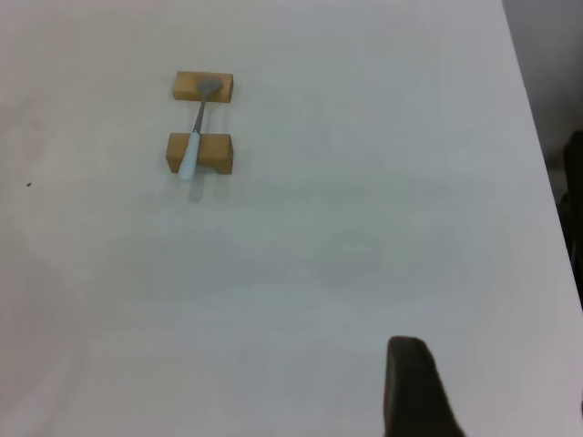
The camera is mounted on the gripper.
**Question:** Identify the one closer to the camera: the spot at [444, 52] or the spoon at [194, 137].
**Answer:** Going with the spoon at [194, 137].

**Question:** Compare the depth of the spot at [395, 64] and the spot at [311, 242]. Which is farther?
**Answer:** The spot at [395, 64] is deeper.

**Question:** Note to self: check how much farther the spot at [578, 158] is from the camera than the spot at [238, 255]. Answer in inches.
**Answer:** 22 inches.

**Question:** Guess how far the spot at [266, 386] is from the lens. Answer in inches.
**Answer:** I'd say 18 inches.

